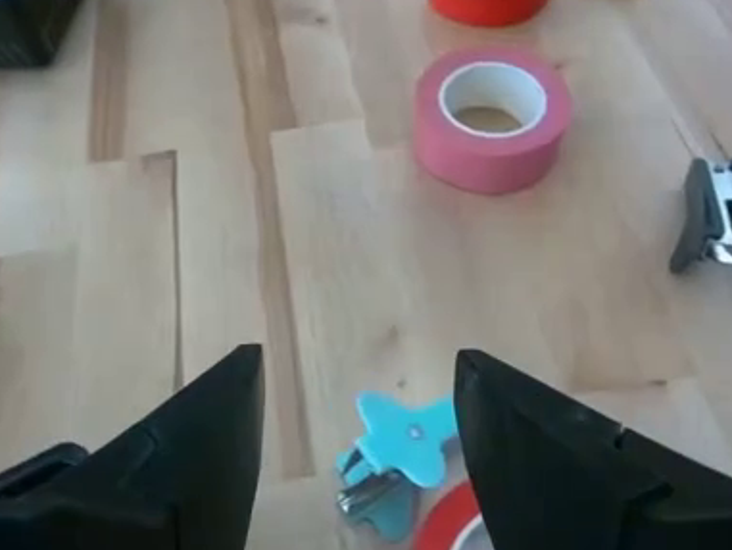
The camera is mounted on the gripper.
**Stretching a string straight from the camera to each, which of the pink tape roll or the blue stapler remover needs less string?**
the blue stapler remover

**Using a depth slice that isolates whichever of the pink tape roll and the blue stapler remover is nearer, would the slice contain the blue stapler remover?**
yes

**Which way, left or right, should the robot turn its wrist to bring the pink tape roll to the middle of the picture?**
right

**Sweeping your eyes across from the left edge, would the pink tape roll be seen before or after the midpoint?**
after

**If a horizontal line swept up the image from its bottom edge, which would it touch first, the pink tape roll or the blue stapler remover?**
the blue stapler remover

